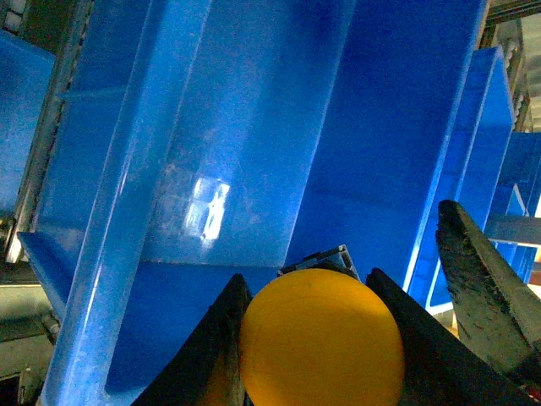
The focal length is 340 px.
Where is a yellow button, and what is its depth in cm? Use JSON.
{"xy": [320, 347], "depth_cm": 7.2}
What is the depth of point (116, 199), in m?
0.126
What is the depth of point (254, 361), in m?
0.074
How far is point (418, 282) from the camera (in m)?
0.522
